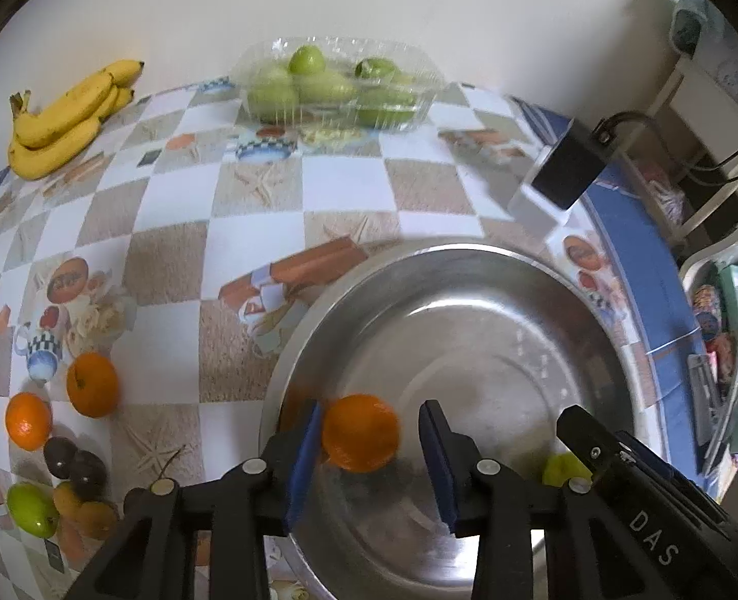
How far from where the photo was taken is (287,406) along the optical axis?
127 mm

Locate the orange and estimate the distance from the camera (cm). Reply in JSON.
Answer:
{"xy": [361, 433], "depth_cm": 12.6}

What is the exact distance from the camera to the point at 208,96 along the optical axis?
272 mm

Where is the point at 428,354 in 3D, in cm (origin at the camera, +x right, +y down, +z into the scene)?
(3.4, 3.1, 17.7)

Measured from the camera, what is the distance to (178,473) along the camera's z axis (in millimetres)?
128

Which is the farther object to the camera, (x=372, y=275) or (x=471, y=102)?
(x=471, y=102)

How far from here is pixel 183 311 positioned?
166 mm

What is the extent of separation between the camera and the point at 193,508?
0.191 ft

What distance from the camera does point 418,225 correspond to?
0.219 metres

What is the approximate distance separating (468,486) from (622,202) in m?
0.444

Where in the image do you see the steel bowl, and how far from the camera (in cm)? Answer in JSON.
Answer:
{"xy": [464, 292], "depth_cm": 19.0}

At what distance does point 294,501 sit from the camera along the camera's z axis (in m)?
0.068

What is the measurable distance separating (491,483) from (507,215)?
23.1cm

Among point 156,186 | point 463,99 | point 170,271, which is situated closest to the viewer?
point 170,271

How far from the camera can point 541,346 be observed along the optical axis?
0.623 feet

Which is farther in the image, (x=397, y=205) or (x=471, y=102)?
(x=471, y=102)

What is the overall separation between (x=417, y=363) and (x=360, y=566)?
117 mm

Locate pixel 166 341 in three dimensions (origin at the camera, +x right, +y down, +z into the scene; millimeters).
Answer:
(-120, 22, 157)

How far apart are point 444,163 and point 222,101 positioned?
246mm
